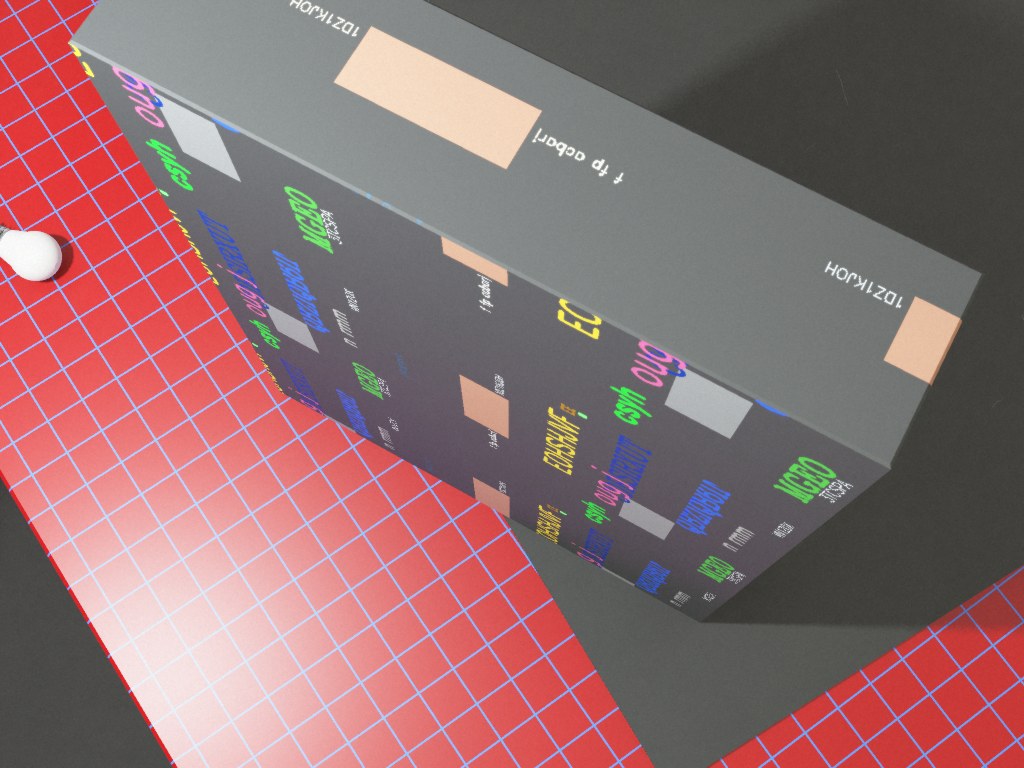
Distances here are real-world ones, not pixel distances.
Q1. How far apart, point to point, are the point at (361, 431) and the point at (437, 554)?
A1. ~6.4 cm.

Q2. Distance, the box at (532, 278) to the point at (602, 485)?
A2. ~15.1 cm.

Q3. what is distance between the point at (371, 405) and the point at (479, 471)
A3. ~5.1 cm.

Q4. What's the camera depth reading for the box at (532, 278)?
A4. ~28.9 cm.

Q5. Work out how far the point at (361, 431) is from the camera's viewpoint.
A5. ~57.1 cm.

Q6. How far is the point at (371, 405) from where the picture was taken?
A6. ~50.7 cm.

Q7. What's the front-to-back distance from the point at (479, 471) to the point at (30, 577), relative to the camera?
A7. ~82.2 cm.

Q8. Distance between the point at (310, 332) and the point at (30, 577) please
A8. ~101.0 cm.

